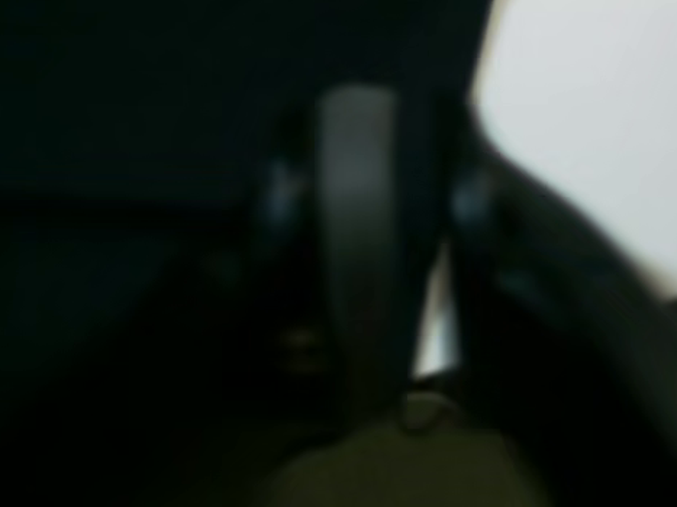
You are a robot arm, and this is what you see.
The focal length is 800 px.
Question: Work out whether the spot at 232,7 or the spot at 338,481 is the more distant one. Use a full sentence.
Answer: Looking at the spot at 232,7 and the spot at 338,481, the one further back is the spot at 338,481.

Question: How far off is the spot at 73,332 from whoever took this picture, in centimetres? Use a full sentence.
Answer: The picture puts the spot at 73,332 at a depth of 13.9 centimetres.

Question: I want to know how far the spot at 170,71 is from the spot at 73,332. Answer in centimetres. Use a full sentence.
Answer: The distance from the spot at 170,71 to the spot at 73,332 is 4.7 centimetres.

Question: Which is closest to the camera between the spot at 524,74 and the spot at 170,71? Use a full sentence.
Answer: Comparing the spot at 524,74 with the spot at 170,71, the nearer to the camera is the spot at 170,71.

